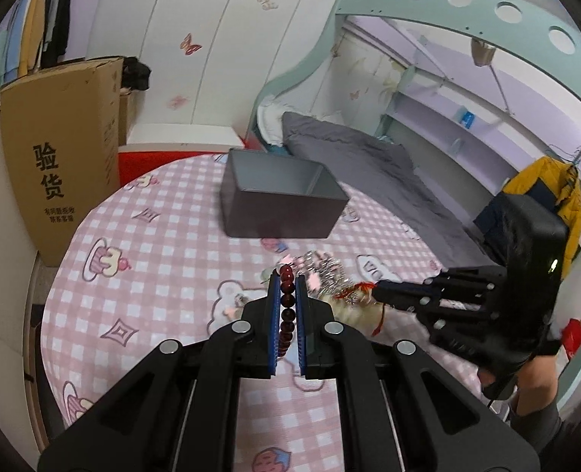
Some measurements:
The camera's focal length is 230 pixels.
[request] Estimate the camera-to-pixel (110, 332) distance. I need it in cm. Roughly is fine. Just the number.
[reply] 14
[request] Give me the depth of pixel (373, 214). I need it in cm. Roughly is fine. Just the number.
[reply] 42
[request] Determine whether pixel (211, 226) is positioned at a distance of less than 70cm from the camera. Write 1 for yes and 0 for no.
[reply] 1
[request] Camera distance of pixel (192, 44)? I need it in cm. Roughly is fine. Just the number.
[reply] 86
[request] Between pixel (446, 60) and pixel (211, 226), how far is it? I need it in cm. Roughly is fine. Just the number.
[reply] 208
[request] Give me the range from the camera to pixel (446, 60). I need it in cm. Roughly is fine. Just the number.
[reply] 114
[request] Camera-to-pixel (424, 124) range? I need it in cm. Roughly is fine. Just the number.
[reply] 146
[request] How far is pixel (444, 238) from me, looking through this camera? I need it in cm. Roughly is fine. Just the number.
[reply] 94
